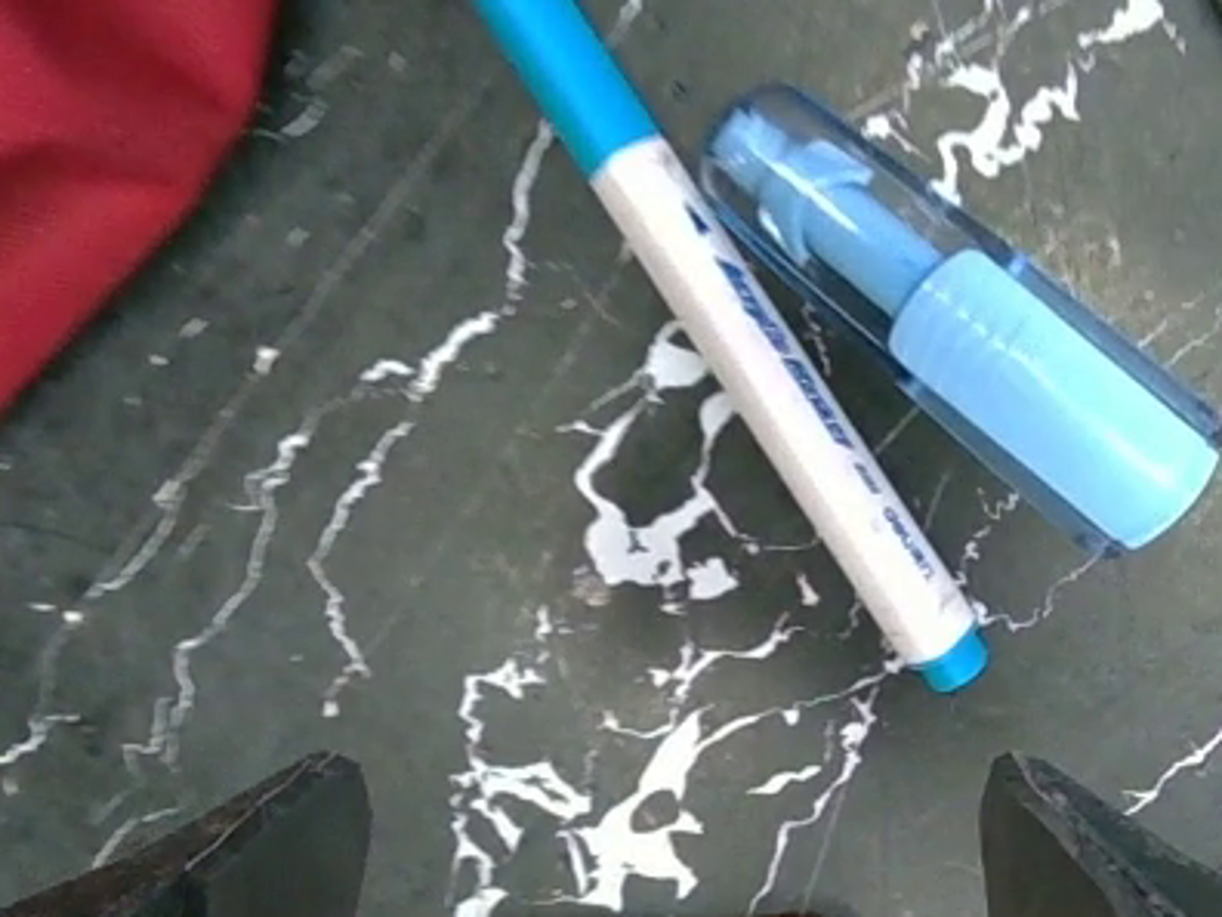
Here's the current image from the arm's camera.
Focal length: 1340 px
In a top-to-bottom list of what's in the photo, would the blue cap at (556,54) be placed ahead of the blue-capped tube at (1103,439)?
yes
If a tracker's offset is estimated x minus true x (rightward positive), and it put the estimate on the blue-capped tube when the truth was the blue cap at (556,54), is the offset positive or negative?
positive
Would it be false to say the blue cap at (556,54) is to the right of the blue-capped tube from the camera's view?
yes
